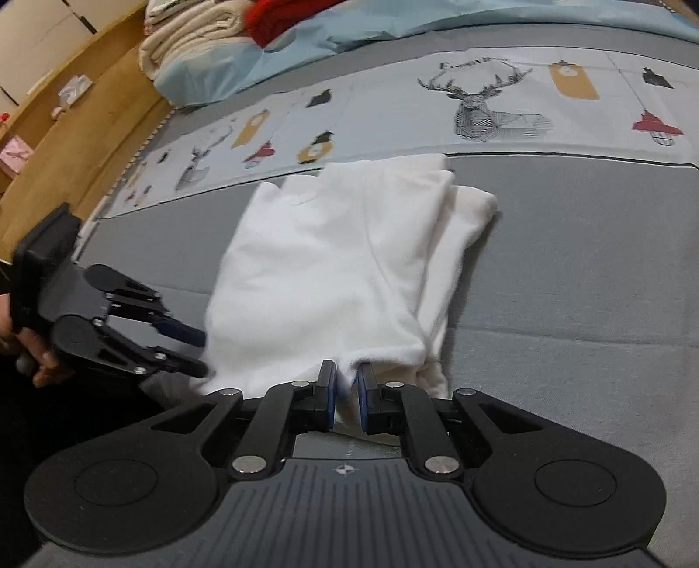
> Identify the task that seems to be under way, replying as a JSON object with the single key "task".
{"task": "folding a white cloth"}
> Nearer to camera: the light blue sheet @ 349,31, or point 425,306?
point 425,306
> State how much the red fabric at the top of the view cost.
Can't tell from the photo
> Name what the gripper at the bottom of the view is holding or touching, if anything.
White cloth
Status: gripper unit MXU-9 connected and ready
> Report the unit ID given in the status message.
MXU-9
